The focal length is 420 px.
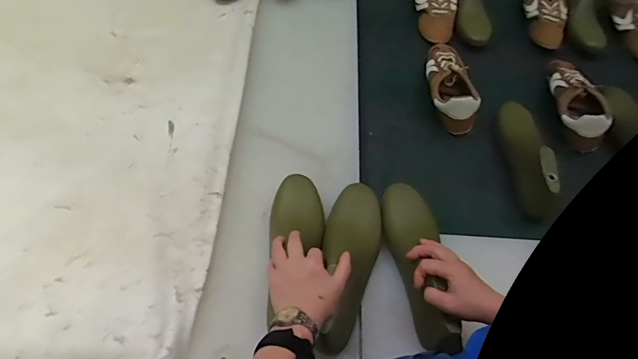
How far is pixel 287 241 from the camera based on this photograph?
0.582m

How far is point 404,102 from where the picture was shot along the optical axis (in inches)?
36.05

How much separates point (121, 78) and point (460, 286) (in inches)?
29.83

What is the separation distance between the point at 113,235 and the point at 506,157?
748mm

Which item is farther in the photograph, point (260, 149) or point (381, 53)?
point (381, 53)

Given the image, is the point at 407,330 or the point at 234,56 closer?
the point at 407,330

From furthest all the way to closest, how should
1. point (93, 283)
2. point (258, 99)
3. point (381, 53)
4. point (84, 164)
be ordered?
1. point (381, 53)
2. point (258, 99)
3. point (84, 164)
4. point (93, 283)

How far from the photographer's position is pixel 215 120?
31.88 inches

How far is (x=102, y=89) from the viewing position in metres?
0.853

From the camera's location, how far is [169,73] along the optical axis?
0.892m

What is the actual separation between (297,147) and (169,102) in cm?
27.8

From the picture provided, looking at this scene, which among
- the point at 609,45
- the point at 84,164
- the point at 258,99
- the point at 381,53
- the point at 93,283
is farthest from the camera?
the point at 609,45

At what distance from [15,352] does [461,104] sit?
0.851 meters

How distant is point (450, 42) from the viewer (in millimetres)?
1041

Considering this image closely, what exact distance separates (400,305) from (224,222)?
0.314m

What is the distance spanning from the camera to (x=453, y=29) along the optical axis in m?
1.075

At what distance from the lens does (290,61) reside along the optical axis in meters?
0.918

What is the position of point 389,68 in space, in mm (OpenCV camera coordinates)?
(161, -254, 964)

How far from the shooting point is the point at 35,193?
717 mm

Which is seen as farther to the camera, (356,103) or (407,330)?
(356,103)

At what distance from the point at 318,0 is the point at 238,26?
21.2 centimetres

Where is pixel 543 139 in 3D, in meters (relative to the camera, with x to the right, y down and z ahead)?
(0.468, -0.083, 0.880)

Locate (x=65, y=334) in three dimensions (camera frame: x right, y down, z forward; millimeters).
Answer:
(-360, 220, 601)
